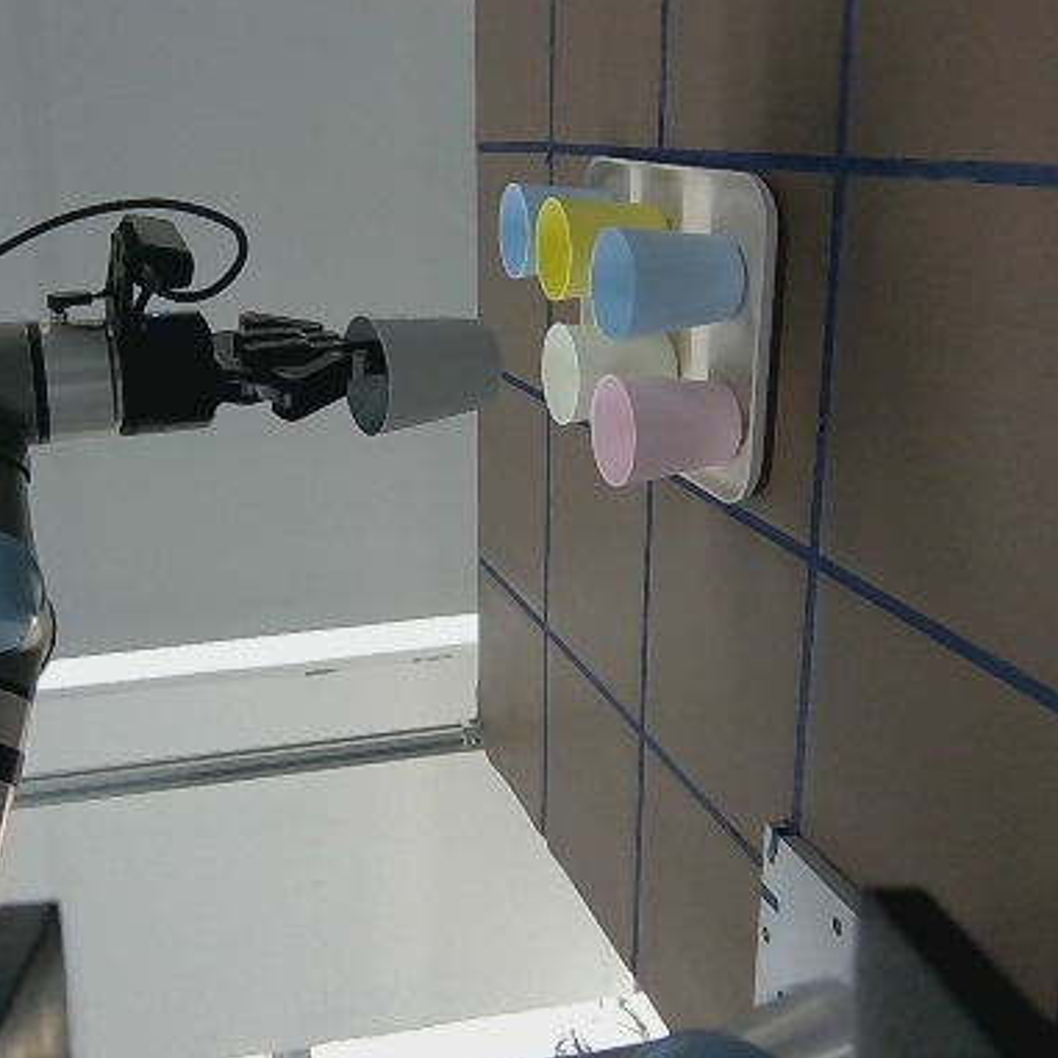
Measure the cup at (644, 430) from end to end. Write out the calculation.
Actual size ≈ 9.9 cm
Edges: (592, 430), (742, 430)
Size in the image = 742 - 592 = 150 px
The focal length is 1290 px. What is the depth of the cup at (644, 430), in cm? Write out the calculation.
Distance = focal length * actual size / size in the image = 1290 * 9.9 / 150 = 85.1 cm
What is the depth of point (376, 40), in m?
1.952
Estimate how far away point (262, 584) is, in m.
2.157
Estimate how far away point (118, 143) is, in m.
1.917
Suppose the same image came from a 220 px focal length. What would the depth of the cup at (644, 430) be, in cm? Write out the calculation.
Distance = focal length * actual size / size in the image = 220 * 9.9 / 150 = 14.5 cm
